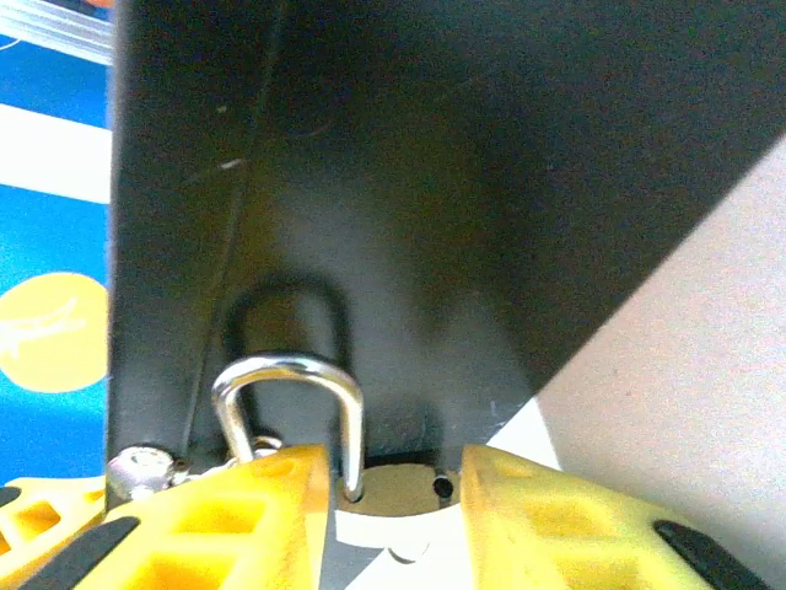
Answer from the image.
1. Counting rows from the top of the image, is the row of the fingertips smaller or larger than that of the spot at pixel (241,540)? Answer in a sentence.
The row number is smaller for the fingertips.
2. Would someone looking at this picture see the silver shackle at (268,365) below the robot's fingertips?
No.
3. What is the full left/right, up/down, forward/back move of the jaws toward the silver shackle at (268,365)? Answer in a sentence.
The fingertips need to go 0.021 meters to the left, 0.028 meters up and 0.006 meters back.
